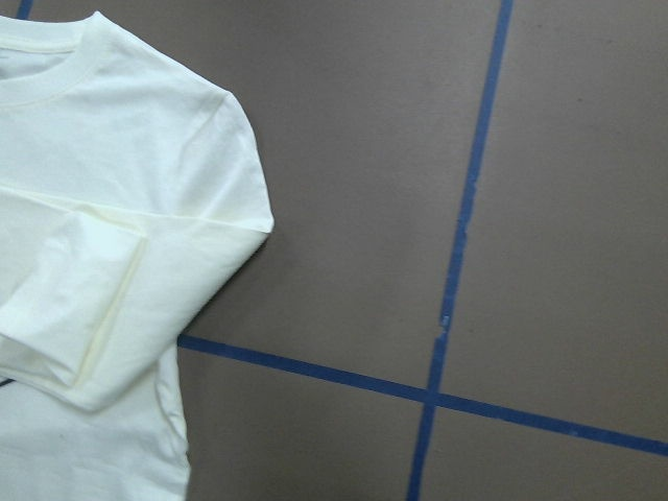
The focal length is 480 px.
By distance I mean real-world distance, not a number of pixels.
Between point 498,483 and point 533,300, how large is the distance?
14.2cm

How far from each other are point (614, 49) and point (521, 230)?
0.591ft

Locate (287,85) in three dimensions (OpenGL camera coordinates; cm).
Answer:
(-4.0, 13.7, -40.3)

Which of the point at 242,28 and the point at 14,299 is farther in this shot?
the point at 242,28

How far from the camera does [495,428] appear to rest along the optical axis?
369 mm

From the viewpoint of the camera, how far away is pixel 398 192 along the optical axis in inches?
15.46

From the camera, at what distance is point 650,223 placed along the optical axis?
1.285 ft

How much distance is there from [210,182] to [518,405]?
11.78 inches

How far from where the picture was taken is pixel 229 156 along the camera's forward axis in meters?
0.394

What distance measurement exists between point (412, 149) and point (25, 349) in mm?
337

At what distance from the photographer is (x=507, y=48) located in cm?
41.0

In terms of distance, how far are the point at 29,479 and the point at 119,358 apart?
4.26 inches

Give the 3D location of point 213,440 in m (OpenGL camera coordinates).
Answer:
(-0.092, -0.145, -0.365)

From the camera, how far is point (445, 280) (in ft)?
1.258

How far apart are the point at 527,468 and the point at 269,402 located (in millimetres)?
202

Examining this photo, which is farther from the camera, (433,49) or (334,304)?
(433,49)

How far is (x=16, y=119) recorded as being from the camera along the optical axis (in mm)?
395

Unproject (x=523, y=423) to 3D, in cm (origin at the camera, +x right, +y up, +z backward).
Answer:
(14.4, -13.4, -37.0)

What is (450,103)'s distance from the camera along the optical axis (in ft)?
1.322

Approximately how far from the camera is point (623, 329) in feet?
1.247
